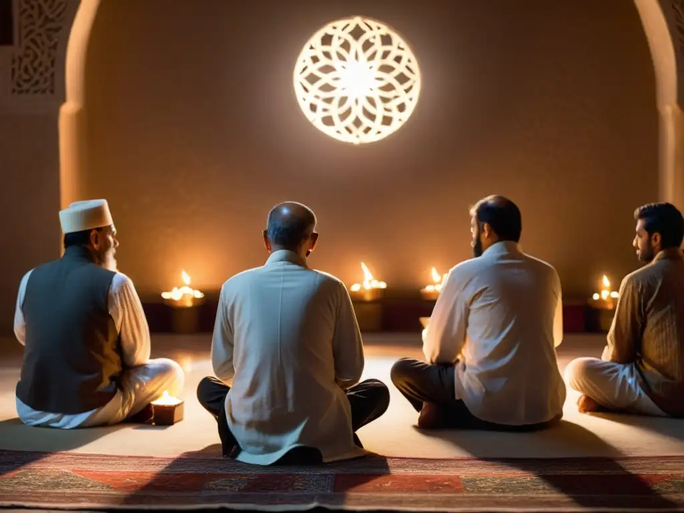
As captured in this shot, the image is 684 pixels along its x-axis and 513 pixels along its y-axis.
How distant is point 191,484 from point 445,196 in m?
4.82

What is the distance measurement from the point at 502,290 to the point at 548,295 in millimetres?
219

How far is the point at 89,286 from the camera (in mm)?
3559

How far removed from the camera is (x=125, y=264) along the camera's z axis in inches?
290

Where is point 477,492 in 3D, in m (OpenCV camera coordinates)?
(0.43, 0.76, 2.73)

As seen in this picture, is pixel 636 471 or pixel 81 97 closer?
pixel 636 471

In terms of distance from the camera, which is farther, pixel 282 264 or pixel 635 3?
pixel 635 3

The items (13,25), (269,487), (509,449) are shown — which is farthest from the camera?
(13,25)

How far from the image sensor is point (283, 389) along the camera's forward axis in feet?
9.87

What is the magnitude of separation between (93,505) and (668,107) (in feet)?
18.4

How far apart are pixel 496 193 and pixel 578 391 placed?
3006mm

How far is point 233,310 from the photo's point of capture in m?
3.12

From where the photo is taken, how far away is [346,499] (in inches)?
104

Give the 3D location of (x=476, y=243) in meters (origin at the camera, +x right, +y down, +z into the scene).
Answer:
(0.58, -0.06, 3.68)

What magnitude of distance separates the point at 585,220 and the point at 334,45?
259 centimetres

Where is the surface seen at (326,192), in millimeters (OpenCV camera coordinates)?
(-134, -552, 7285)

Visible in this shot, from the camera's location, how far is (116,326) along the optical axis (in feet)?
11.9

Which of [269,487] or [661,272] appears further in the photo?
[661,272]

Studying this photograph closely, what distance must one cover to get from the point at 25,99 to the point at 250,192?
1927 millimetres

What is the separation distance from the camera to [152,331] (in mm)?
6973

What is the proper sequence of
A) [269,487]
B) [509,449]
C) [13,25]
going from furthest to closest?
[13,25] → [509,449] → [269,487]

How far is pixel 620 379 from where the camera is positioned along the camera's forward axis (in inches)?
152

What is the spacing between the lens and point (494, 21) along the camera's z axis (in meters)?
7.09
